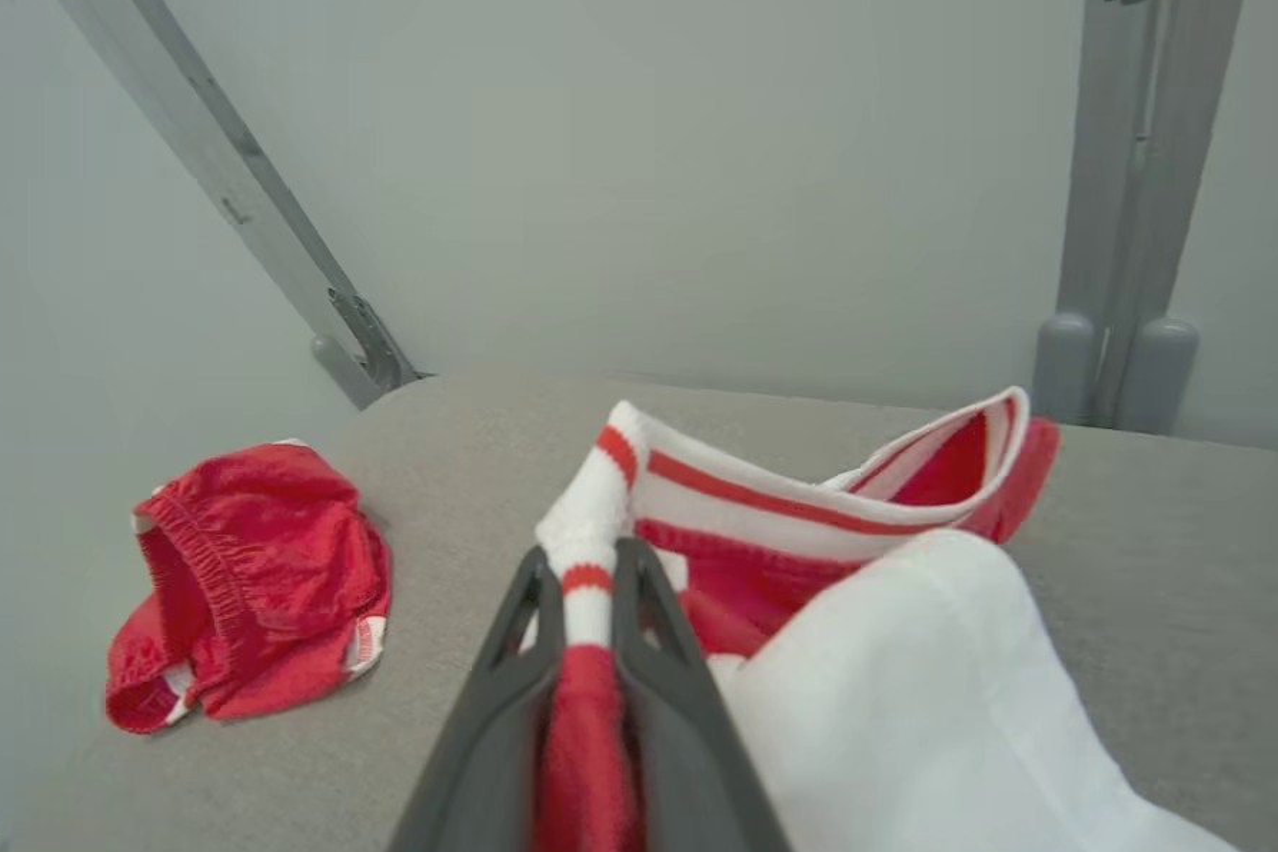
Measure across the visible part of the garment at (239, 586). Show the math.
Physical size ≈ 15.6 cm
Endpoints: (219, 456), (260, 714)
Size in pixels = √((260 - 219)² + (714 - 456)²) = 261 px
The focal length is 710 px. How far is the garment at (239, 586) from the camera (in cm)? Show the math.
Depth = focal length · physical size / size in pixels = 710 · 15.6 / 261 = 42.4 cm
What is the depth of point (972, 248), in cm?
55.0
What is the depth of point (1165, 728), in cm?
25.4
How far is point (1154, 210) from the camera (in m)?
0.463
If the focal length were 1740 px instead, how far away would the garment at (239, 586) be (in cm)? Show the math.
Depth = focal length · physical size / size in pixels = 1740 · 15.6 / 261 = 104.0 cm
